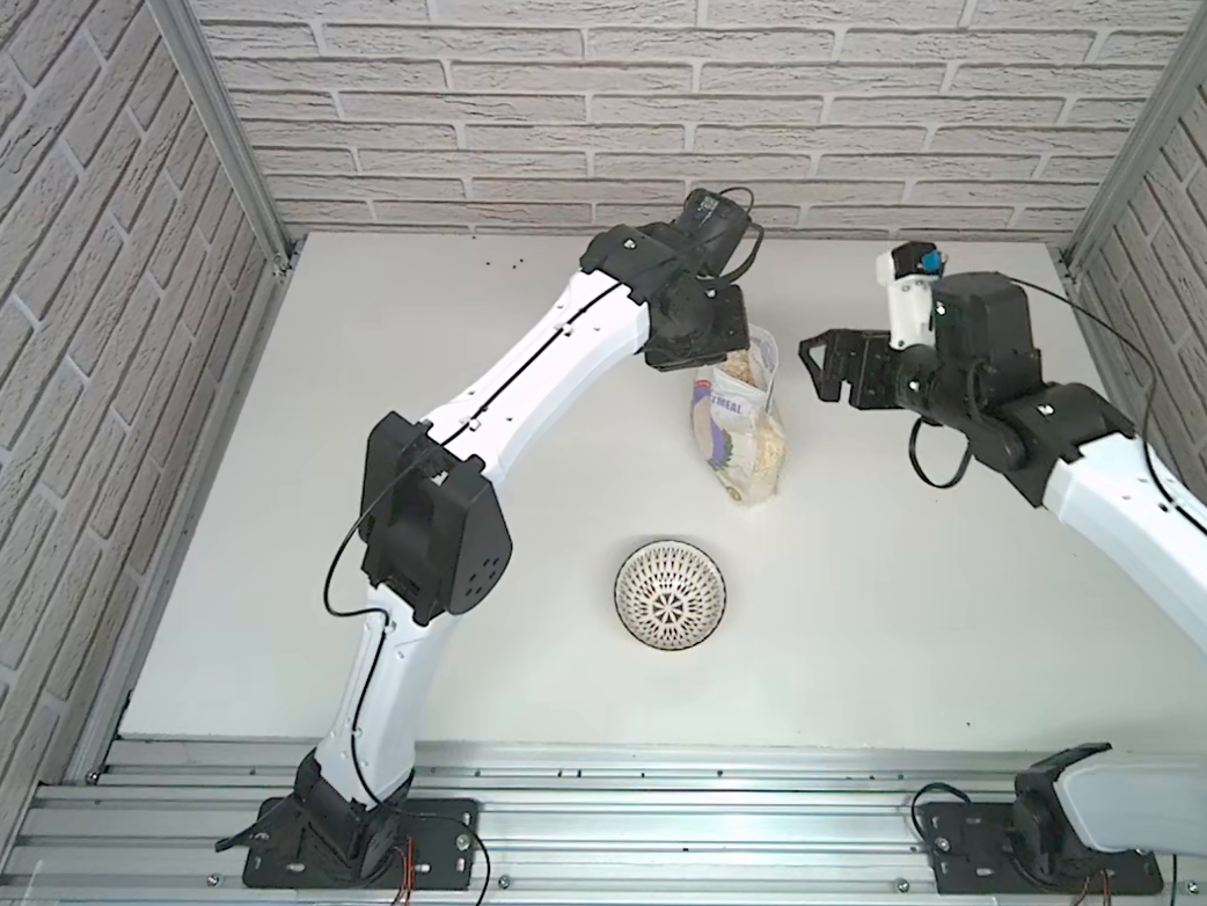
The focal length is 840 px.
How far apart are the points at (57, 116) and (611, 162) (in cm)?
62.1
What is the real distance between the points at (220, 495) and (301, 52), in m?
0.541
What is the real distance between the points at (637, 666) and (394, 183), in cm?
72.1
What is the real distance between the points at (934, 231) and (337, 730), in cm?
100.4
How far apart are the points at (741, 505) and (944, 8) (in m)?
0.622
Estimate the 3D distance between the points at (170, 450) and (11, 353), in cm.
29.3
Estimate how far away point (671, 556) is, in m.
0.886
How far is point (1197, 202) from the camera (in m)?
1.013
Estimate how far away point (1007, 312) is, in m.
0.599
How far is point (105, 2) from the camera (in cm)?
86.3
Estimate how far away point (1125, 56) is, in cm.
102.2
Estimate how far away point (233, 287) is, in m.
1.145
